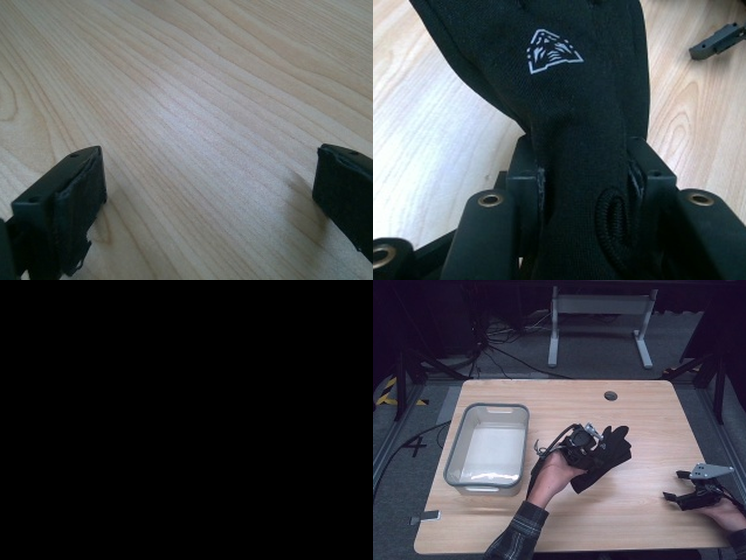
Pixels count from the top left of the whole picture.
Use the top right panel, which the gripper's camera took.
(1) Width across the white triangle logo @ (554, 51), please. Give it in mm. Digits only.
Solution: 15
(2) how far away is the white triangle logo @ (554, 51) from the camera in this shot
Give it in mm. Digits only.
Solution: 96
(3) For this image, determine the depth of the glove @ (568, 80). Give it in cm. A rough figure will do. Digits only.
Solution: 9
